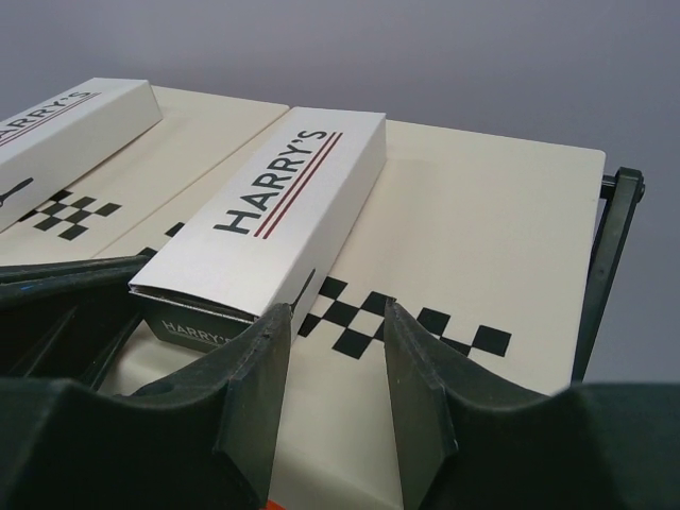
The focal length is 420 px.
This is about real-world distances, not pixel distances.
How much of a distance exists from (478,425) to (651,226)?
37.7cm

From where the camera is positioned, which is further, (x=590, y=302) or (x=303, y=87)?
(x=303, y=87)

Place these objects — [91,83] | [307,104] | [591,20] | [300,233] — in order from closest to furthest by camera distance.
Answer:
[300,233], [591,20], [91,83], [307,104]

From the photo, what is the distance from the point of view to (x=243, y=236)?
0.166 meters

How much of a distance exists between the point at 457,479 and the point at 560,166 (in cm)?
23.1

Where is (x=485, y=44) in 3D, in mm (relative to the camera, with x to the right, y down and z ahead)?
(105, -156, 300)

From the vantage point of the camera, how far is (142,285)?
15.0 cm

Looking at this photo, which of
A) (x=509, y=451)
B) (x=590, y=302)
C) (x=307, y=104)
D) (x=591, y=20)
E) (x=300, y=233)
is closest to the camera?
(x=509, y=451)

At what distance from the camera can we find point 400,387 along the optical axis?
0.111 meters

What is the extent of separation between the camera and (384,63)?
33.7 centimetres

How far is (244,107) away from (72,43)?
255 mm

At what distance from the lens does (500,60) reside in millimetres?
303

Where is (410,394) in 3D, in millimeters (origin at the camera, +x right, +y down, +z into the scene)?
(16, 31, 94)

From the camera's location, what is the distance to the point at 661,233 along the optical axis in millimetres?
337

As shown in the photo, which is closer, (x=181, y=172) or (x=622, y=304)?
(x=181, y=172)

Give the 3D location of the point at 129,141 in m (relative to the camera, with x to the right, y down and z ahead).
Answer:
(-0.163, -0.091, 0.320)

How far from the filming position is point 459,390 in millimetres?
74

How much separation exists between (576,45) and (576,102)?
0.040 metres

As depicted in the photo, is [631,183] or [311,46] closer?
[631,183]

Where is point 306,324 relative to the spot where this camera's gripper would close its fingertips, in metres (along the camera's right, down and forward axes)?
(-0.013, 0.008, 0.027)

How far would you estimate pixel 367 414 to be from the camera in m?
0.142

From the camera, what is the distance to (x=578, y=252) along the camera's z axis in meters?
0.193

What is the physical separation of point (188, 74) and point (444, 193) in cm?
31.4

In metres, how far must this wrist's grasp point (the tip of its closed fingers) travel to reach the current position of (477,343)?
0.058

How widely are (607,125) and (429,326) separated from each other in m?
0.243

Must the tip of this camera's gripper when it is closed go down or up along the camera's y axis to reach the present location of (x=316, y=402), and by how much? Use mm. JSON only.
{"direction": "down", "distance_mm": 31}

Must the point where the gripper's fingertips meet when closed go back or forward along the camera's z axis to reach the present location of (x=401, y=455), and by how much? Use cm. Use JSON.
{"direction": "back", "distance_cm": 3.9}
